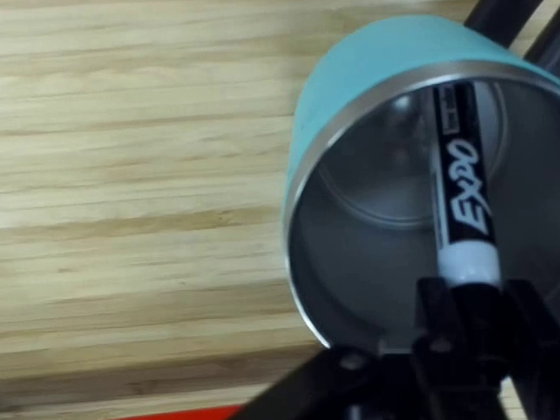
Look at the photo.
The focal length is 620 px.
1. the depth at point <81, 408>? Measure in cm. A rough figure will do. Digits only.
32
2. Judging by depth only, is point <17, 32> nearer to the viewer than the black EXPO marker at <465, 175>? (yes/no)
no
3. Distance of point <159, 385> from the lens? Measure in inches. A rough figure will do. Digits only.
12
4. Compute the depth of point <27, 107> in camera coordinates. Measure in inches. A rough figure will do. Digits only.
10
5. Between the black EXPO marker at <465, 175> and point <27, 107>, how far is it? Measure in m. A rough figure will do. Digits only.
0.18
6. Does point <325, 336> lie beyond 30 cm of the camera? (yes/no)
no
